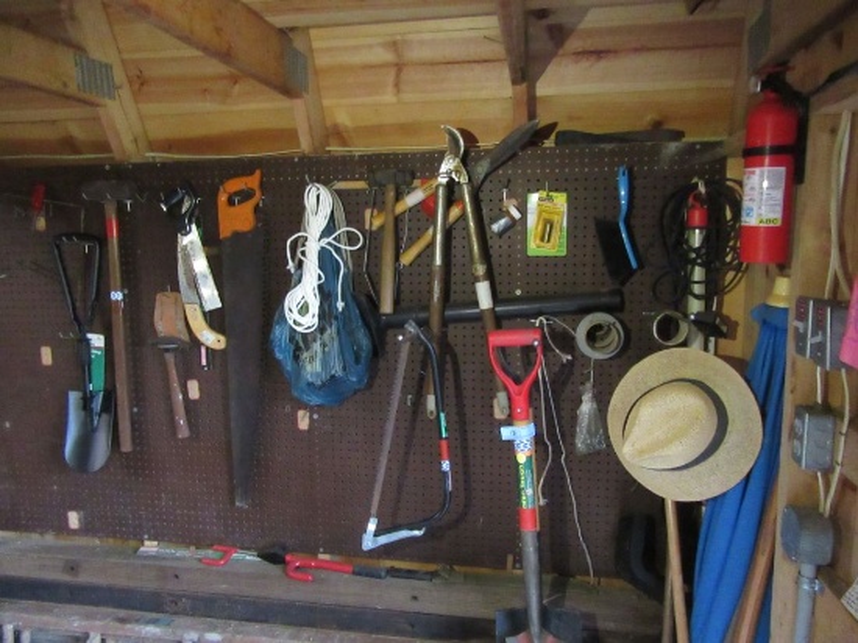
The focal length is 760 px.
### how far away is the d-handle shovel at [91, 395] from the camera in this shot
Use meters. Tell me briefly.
I'd say 1.91 m.

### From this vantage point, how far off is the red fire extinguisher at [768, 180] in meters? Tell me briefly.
Around 1.35 m.

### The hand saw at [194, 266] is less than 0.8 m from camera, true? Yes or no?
No.

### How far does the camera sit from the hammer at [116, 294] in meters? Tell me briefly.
Somewhere near 1.85 m.

